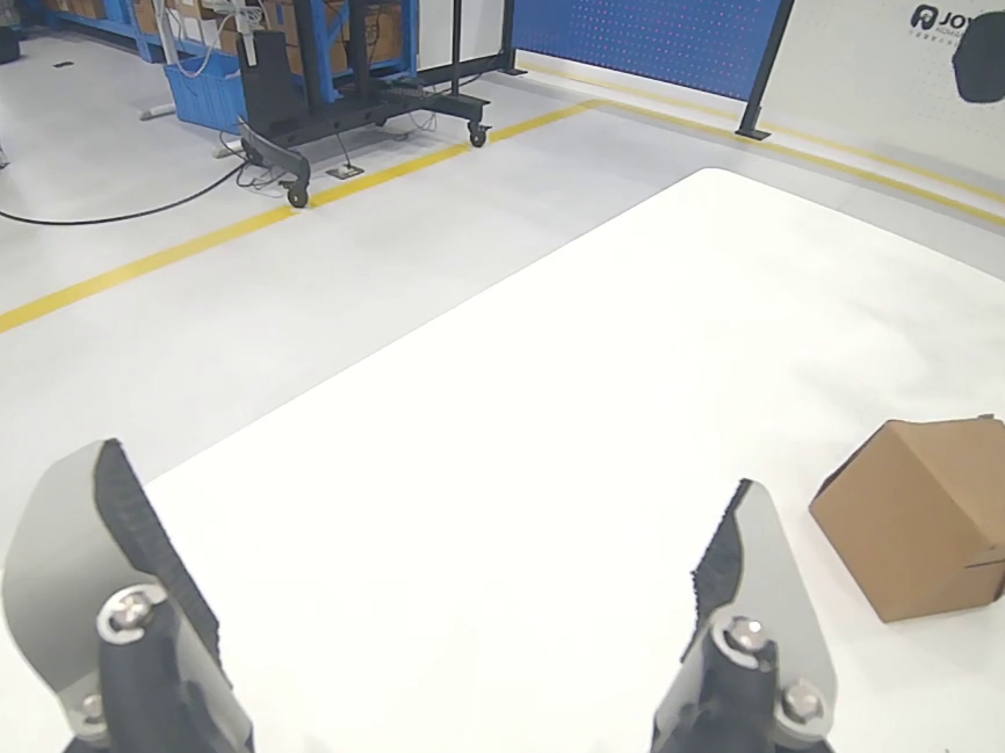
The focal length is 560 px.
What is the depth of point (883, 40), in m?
2.170
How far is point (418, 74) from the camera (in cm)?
290.8
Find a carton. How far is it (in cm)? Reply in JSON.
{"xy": [946, 533], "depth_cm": 26.0}
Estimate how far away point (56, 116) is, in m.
2.641
